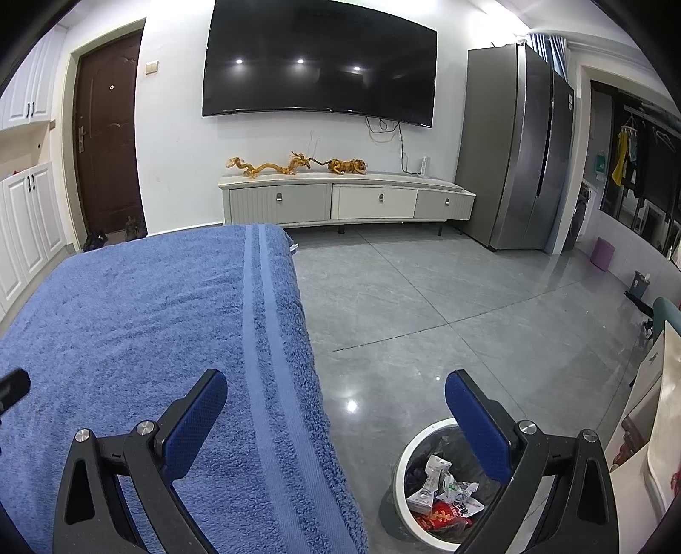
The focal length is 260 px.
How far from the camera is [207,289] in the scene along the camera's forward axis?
1.026 ft

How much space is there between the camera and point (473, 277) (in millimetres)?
1395

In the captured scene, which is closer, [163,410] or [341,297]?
[163,410]

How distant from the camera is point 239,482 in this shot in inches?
5.37

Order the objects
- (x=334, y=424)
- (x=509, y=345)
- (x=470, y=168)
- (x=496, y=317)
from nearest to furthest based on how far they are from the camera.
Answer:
(x=334, y=424) < (x=509, y=345) < (x=496, y=317) < (x=470, y=168)

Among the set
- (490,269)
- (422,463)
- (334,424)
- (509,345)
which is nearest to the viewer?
(422,463)

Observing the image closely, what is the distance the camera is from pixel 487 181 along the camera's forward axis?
161.9 cm

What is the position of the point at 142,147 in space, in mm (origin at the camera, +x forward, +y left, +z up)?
(1090, 1210, 923)

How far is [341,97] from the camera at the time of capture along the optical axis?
4.233ft

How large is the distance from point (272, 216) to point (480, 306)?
1202 mm

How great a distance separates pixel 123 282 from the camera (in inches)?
12.53

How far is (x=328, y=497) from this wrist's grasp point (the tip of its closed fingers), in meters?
0.10

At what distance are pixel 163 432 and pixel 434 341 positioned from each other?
3.232 ft

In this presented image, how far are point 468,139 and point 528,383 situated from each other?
1879 mm

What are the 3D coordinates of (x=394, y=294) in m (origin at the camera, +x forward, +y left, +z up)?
(1.187, -0.266, 0.007)

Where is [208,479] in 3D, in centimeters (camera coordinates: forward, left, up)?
(13.3, 9.0, -12.7)

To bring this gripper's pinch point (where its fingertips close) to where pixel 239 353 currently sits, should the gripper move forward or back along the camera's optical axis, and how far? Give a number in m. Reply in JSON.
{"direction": "forward", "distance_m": 0.108}

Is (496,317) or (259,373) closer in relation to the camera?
(259,373)

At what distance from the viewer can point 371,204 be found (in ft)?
5.12

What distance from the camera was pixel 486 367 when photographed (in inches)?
32.70

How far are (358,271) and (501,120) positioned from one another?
1575 millimetres

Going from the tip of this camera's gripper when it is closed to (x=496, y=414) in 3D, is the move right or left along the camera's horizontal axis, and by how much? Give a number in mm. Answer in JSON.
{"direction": "right", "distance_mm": 53}

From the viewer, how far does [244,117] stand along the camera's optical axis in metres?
1.24

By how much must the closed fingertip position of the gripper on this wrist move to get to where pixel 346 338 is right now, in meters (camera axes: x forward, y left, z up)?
(0.801, -0.032, -0.115)

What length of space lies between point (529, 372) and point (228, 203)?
163.1 centimetres

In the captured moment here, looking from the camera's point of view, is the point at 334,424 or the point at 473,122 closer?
the point at 334,424

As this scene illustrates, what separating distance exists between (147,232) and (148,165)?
0.51 metres
